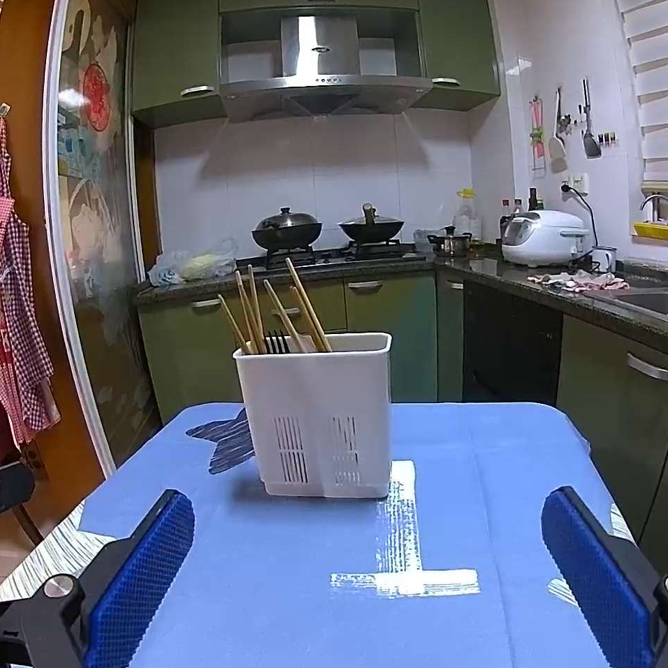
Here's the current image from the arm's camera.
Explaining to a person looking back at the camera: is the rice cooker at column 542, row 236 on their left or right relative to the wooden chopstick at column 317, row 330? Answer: Left
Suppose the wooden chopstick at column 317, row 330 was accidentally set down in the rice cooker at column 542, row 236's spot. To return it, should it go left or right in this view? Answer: Left
